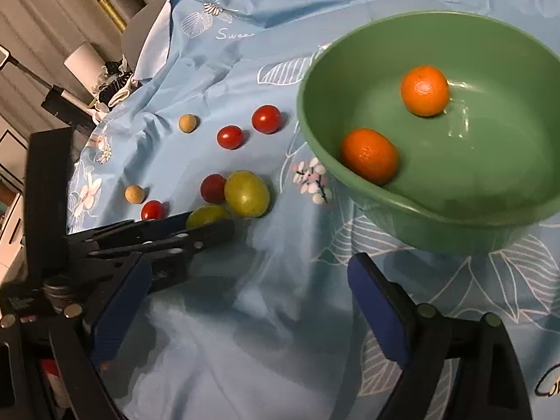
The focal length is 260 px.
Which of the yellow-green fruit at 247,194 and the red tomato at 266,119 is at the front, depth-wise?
The yellow-green fruit
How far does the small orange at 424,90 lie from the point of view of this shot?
7 inches
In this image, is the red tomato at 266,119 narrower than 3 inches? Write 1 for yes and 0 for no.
1
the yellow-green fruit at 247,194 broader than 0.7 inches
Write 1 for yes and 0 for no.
1
